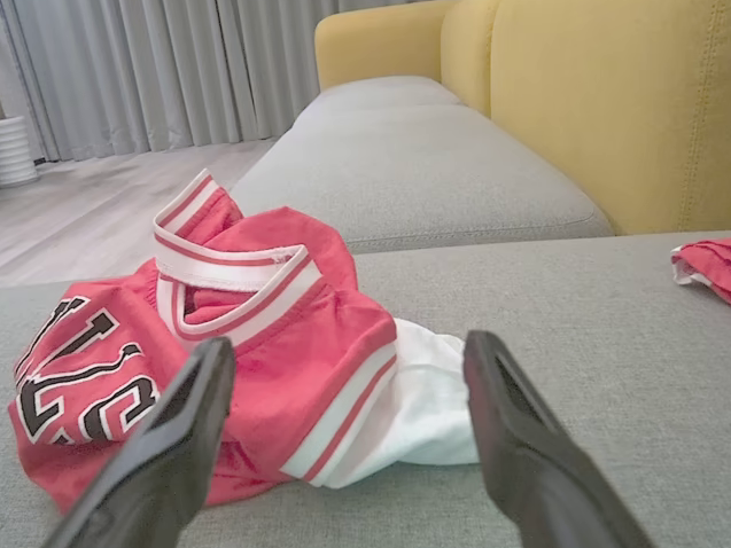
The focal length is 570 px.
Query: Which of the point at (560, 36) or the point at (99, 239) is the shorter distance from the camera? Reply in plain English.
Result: Measured from the camera, the closer of the point at (560, 36) and the point at (99, 239) is the point at (560, 36).
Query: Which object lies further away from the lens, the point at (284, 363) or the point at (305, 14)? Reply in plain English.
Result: Between the point at (284, 363) and the point at (305, 14), the object deeper in the scene is the point at (305, 14).
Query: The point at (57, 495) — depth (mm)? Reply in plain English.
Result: The distance from the camera to the point at (57, 495) is 234 millimeters.
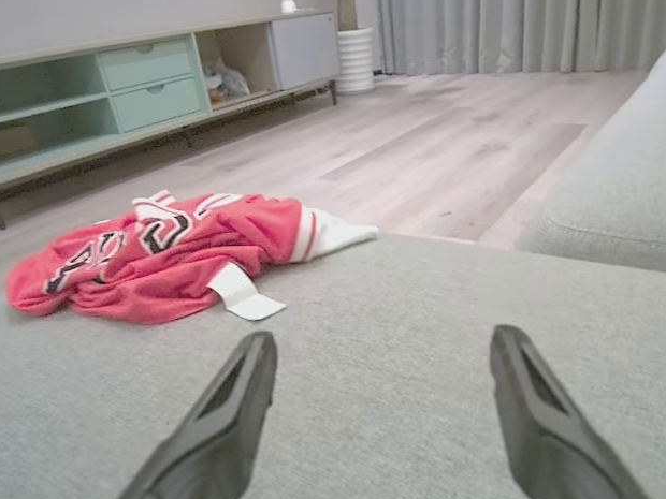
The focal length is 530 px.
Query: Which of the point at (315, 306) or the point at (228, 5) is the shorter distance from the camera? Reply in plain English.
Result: Measured from the camera, the closer of the point at (315, 306) and the point at (228, 5) is the point at (315, 306).
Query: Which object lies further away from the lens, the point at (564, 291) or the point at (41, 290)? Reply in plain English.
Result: Between the point at (564, 291) and the point at (41, 290), the object deeper in the scene is the point at (41, 290).
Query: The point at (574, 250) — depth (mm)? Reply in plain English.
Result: The distance from the camera to the point at (574, 250) is 514 millimeters.
